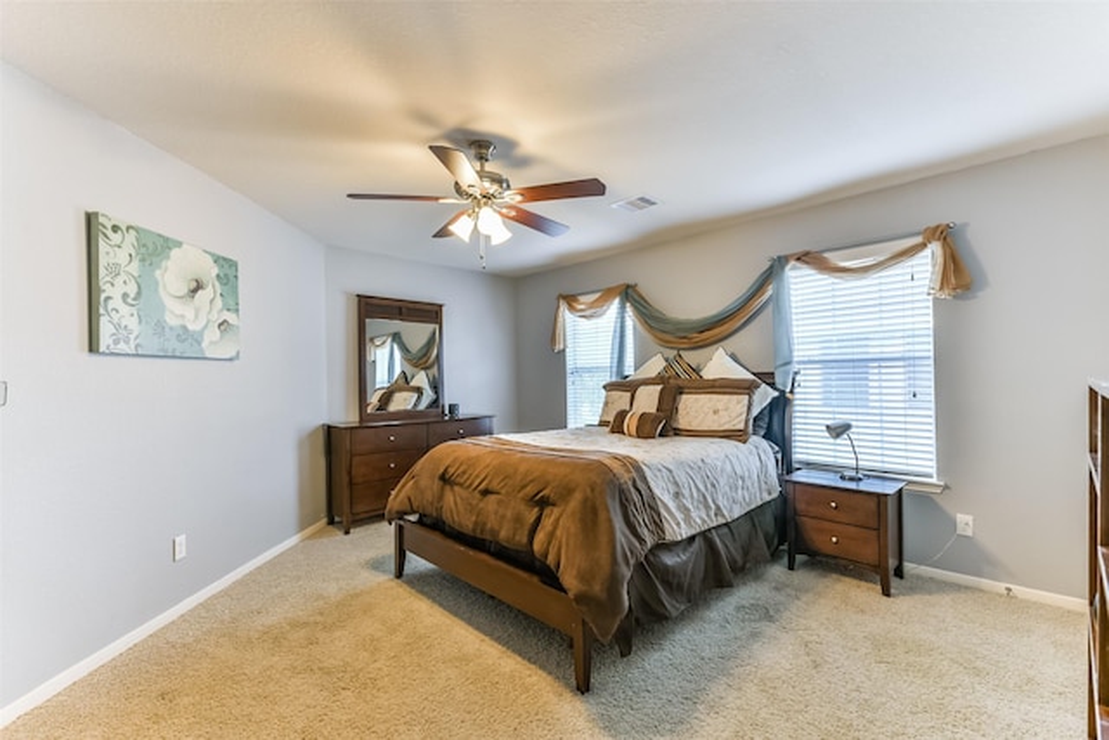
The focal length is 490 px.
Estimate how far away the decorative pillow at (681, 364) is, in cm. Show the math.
Endpoints: (663, 372), (699, 372)
Physical size ≈ 30.4 cm
Apparent size = 699 - 663 = 36 px
Depth = focal length * physical size / apparent size = 490 * 30.4 / 36 = 413.8 cm
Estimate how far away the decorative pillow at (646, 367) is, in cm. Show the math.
Endpoints: (629, 380), (662, 354)
Physical size ≈ 36.6 cm
Apparent size = sqrt((662 - 629)^2 + (380 - 354)^2) = 42 px
Depth = focal length * physical size / apparent size = 490 * 36.6 / 42 = 427.0 cm
